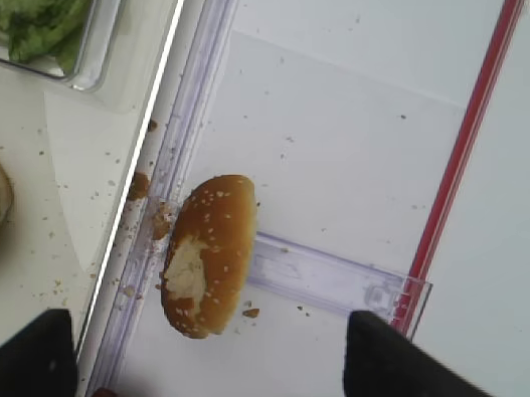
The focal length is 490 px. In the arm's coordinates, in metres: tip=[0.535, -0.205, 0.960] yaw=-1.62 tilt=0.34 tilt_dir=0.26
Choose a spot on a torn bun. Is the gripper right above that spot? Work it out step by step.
Torn bun: pixel (205, 254)
Spot straight below the gripper: (233, 270)
Offset right in the image ≈ -0.013 m
Offset up in the image ≈ 0.007 m
Image right, in the arm's axes = (cos(yaw), sin(yaw)) = (cos(-1.62), sin(-1.62)) = (-0.049, -0.999)
Image up, in the arm's axes = (-sin(yaw), cos(yaw)) = (0.999, -0.049)
Move = offset right * image right + offset up * image up = -0.013 * (-0.049, -0.999) + 0.007 * (0.999, -0.049) = (0.008, 0.013) m
Goal = tip + move = (0.535, -0.205) + (0.008, 0.013) = (0.543, -0.192) m
Distance to move = sqrt(0.008^2 + 0.013^2) = 0.015 m
Lined up (within 0.02 m)? 0.015 < 0.02, so yes
